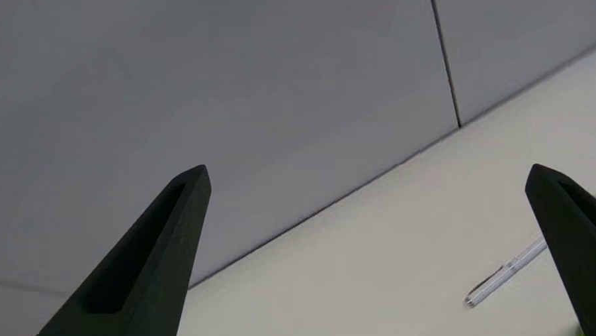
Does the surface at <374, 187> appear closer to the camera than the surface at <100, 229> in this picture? no
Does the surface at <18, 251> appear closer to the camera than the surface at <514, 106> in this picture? yes
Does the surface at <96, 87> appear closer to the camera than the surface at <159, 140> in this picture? yes
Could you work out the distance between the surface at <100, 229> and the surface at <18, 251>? It comes to 5.9 centimetres.
